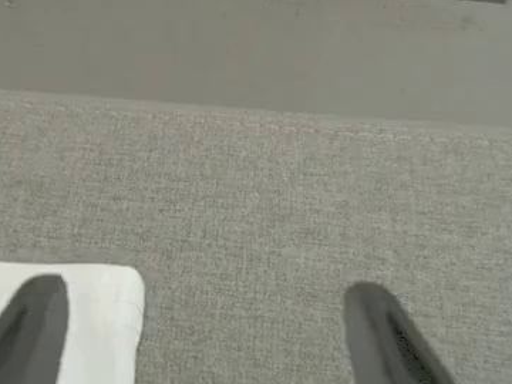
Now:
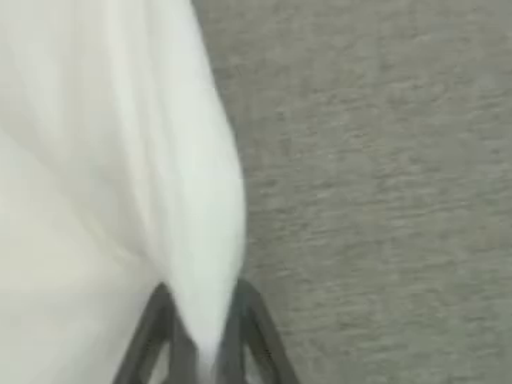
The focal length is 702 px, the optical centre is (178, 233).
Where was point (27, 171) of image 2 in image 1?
out of view
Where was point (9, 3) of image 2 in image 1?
out of view
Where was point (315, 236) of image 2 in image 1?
out of view
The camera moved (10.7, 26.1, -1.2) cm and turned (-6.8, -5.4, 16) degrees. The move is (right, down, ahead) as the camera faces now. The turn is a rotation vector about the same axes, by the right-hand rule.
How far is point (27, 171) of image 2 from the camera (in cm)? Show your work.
In image 1: out of view, so can't triangulate
Depth ≈ 13.8 cm
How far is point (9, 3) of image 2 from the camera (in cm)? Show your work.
In image 1: out of view, so can't triangulate
Depth ≈ 13.5 cm
